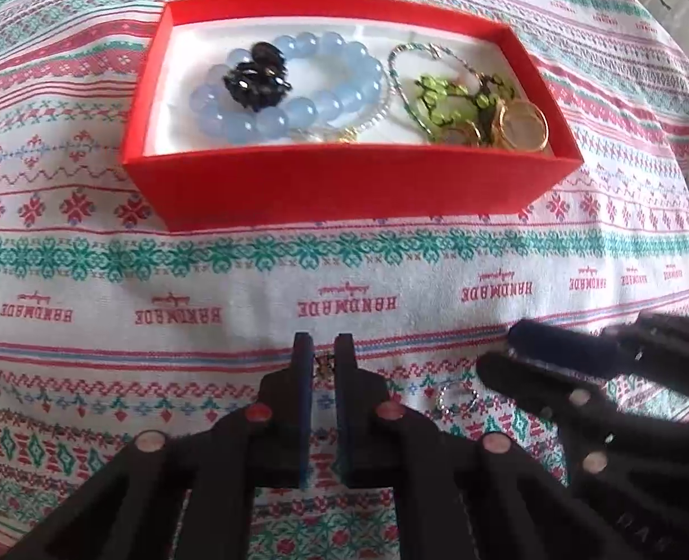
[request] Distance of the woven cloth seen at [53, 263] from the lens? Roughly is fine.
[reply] 11 cm.
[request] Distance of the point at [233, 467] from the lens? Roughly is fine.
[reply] 6 cm.
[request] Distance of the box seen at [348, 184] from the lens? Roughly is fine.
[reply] 12 cm.
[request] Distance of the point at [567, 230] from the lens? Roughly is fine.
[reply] 17 cm.
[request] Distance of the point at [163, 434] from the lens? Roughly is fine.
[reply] 7 cm.
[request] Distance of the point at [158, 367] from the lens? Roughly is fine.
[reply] 12 cm.
